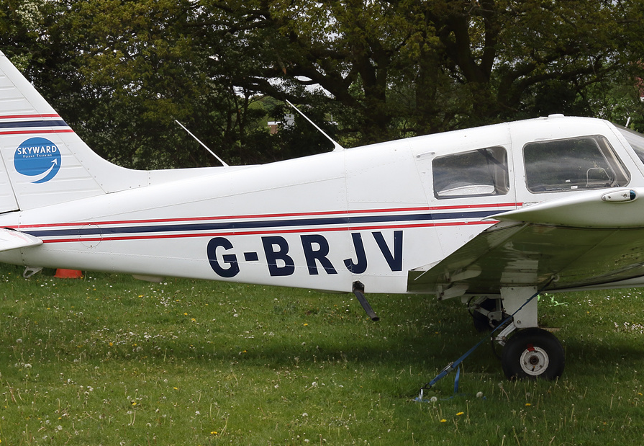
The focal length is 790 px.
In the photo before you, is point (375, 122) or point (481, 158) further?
point (375, 122)

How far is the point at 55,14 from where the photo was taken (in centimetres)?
1380

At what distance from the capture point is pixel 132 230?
7.32 metres

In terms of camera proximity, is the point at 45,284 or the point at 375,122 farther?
the point at 375,122

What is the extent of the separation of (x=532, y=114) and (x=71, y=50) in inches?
339

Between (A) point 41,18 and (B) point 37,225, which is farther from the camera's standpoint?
(A) point 41,18

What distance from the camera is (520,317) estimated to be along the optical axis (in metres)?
6.65

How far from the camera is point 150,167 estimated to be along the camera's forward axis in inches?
588

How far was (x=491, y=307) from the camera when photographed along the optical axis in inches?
324

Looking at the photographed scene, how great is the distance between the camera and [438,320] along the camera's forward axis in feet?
30.8

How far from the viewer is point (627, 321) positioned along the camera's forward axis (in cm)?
889

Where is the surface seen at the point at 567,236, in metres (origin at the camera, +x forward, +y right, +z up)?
(5.04, 1.61, -0.09)

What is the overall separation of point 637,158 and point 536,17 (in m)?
7.00

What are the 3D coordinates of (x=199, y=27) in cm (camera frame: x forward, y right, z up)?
(1454, -222, 357)

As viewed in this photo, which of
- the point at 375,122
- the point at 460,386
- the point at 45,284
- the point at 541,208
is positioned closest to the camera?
the point at 541,208

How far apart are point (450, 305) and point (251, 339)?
3.08 m

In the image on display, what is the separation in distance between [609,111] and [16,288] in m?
17.5

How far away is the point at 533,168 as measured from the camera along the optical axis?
21.5 ft

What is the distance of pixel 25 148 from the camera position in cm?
775

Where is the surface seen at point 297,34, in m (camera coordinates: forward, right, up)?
(13.82, -0.42, 3.30)

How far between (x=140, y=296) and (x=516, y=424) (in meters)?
7.04

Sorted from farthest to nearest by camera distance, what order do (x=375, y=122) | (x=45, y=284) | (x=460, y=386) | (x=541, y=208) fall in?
(x=375, y=122) > (x=45, y=284) > (x=460, y=386) > (x=541, y=208)

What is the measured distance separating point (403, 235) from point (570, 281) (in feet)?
4.92
